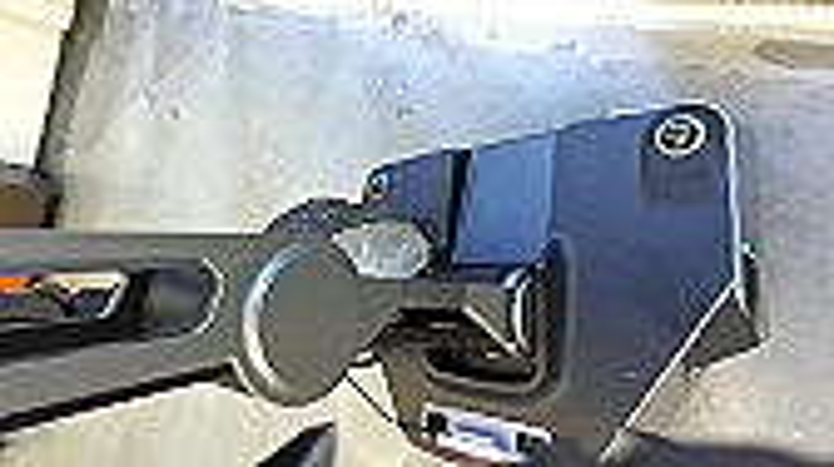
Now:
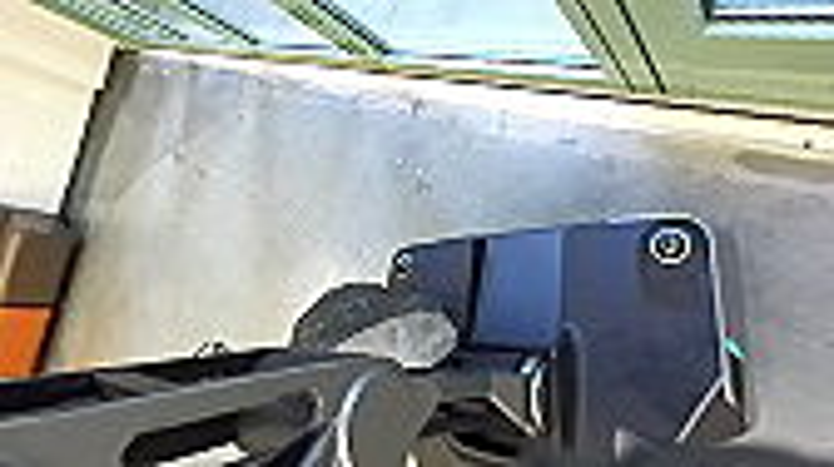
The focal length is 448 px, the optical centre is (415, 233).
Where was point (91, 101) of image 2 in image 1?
[60, 44]
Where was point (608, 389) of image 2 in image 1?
[601, 303]
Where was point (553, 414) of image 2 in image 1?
[538, 333]
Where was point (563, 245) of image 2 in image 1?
[556, 150]
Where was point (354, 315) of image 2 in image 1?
[312, 226]
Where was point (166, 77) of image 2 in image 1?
[135, 12]
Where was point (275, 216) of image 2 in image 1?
[250, 153]
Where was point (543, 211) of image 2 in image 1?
[535, 125]
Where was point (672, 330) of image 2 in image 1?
[678, 232]
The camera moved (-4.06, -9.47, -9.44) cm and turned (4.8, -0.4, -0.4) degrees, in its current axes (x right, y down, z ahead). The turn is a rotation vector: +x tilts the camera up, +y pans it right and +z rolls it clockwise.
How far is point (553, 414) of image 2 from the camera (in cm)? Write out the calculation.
Match in image 1: (538, 333)
Lens distortion: small
With the camera's turn undone = (538, 333) rotated by (-4.8, 0.4, 0.4) degrees = (543, 374)
Disparity in y = 374 − 414 = -40 px
Pixels from centre = 374 − 233 = 141 px
Depth = (focal length × move down − pixels from centre × move ahead) ÷ disparity = (448 × (-9.47) − 141 × (-9.44)) ÷ (-40) = (-4242.56 − (-1331.04)) ÷ (-40) = -2911.52 ÷ (-40) = 72.8 cm
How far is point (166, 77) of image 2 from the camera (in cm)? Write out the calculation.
Match in image 1: (135, 12)
Lens distortion: small
With the camera's turn undone = (135, 12) rotated by (-4.8, 0.4, 0.4) degrees = (151, 56)
Disparity in y = 56 − 77 = -21 px
Pixels from centre = 56 − 233 = -177 px
Depth = (focal length × move down − pixels from centre × move ahead) ÷ disparity = (448 × (-9.47) − (-177) × (-9.44)) ÷ (-21) = (-4242.56 − 1670.88) ÷ (-21) = -5913.44 ÷ (-21) = 281.6 cm
